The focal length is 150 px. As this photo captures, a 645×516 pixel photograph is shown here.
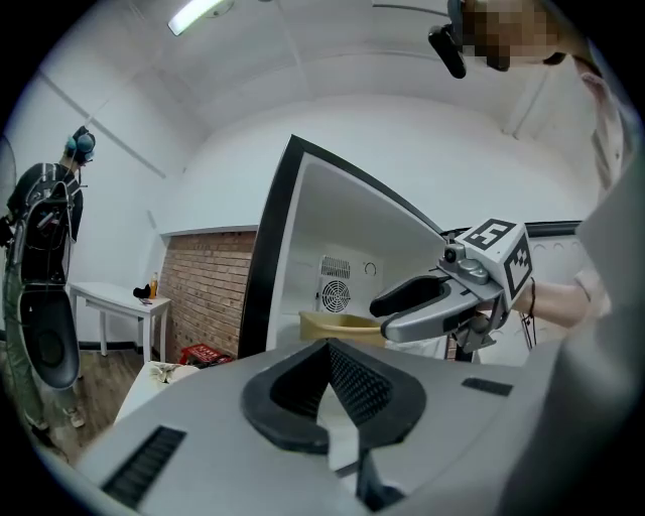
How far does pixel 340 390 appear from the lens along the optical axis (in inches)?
3.27

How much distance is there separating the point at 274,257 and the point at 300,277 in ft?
0.73

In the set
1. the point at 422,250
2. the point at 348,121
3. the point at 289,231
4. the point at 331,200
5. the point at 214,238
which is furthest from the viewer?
the point at 214,238

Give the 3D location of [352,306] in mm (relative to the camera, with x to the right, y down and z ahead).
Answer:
(73, 124, 375)

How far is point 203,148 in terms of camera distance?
153.3 centimetres

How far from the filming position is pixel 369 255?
1.408 ft

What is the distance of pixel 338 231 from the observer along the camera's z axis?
12.36 inches

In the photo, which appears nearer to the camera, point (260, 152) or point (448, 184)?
point (448, 184)

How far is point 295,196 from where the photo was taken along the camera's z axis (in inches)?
4.92

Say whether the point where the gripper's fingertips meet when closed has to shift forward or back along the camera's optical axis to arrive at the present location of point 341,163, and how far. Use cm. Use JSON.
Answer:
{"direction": "forward", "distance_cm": 5.8}

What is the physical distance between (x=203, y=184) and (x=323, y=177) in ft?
5.75

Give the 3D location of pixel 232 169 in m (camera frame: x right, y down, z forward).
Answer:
(-0.823, -0.802, 1.133)

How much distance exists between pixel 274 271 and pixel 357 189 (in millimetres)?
153

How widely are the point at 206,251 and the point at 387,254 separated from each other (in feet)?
4.58

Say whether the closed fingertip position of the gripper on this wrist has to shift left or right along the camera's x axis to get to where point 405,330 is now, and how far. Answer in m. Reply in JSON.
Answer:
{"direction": "right", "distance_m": 0.062}

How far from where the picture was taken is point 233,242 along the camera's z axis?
105.6 centimetres

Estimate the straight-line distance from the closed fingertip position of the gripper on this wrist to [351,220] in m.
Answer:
0.20

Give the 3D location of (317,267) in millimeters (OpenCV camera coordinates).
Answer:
(-14, 21, 351)

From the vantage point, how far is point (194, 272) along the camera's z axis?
3.635 ft

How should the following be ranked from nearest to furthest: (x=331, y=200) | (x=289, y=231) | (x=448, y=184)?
(x=289, y=231) < (x=331, y=200) < (x=448, y=184)

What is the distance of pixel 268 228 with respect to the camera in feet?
0.35

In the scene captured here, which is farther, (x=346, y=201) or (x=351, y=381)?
(x=346, y=201)

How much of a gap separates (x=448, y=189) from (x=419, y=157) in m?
0.28

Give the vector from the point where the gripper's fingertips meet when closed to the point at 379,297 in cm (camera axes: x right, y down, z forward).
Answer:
(6.7, 0.0, 8.6)

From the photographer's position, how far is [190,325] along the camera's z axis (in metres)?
0.98

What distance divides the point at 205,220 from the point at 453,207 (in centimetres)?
172.6

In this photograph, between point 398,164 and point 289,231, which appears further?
point 398,164
